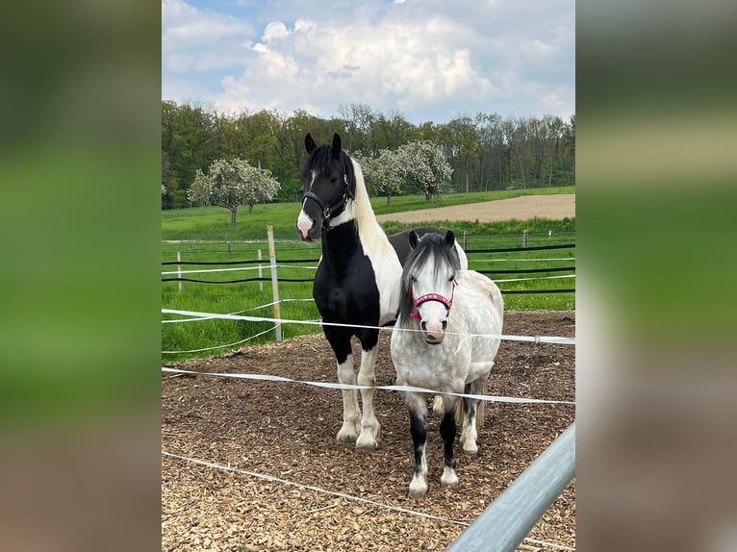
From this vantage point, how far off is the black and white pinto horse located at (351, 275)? Roughly 4.31 metres.
